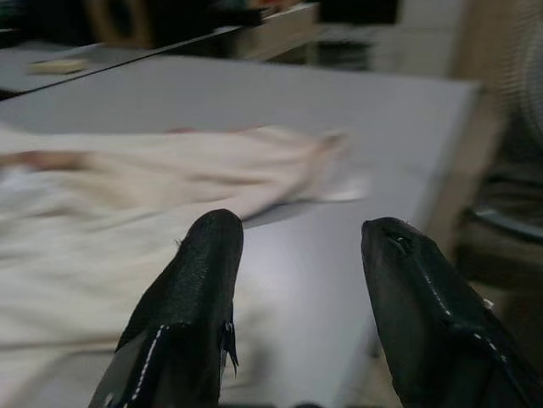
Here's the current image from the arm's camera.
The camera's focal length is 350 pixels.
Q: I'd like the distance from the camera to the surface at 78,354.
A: Roughly 0.169 m.
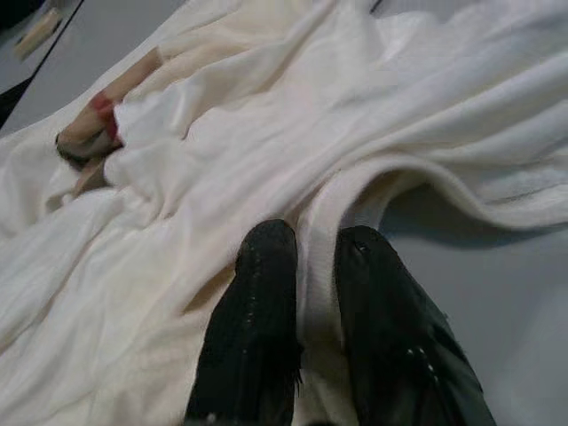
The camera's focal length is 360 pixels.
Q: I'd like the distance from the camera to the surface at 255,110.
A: Roughly 0.186 m.
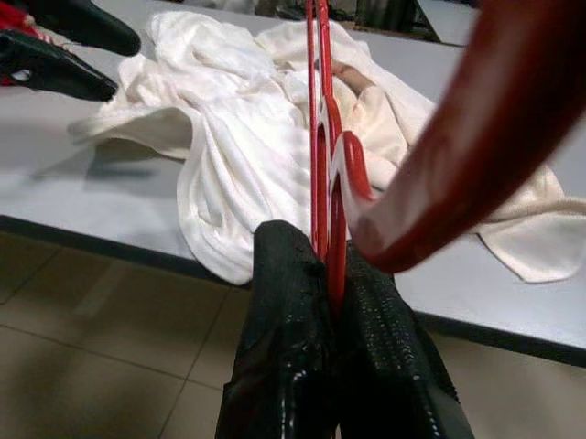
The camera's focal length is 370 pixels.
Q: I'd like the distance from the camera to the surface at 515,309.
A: Roughly 0.212 m.
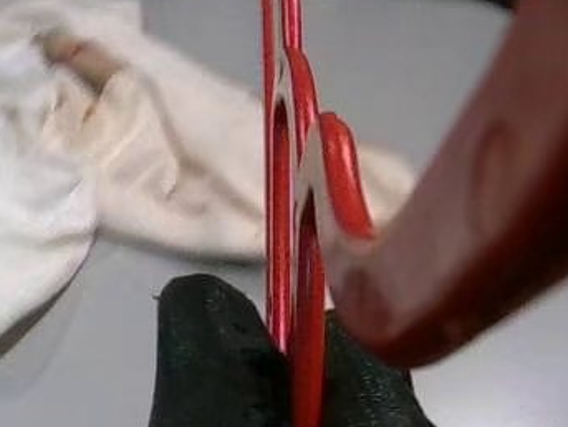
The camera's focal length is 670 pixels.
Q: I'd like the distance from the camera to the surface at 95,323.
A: Roughly 0.252 m.
